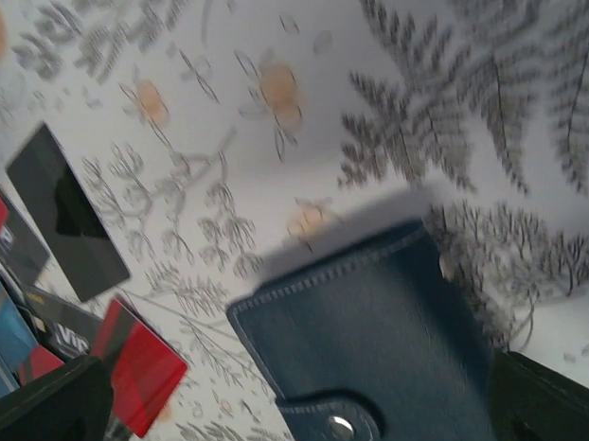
Which would be the incorrect pick if the instruction was 'take the one on the right in this view', the red card seen at (146, 366) or the plain black card seen at (40, 172)?
The plain black card.
Suppose the plain black card seen at (40, 172) is moved to where the red card seen at (146, 366) now sits. Which way does it go in the image, right or left?
Right.
Starting a slow upward pan at the bottom of the picture, which would a viewer see before the other: the plain black card seen at (40, 172) or the red card seen at (146, 366)?
The red card.
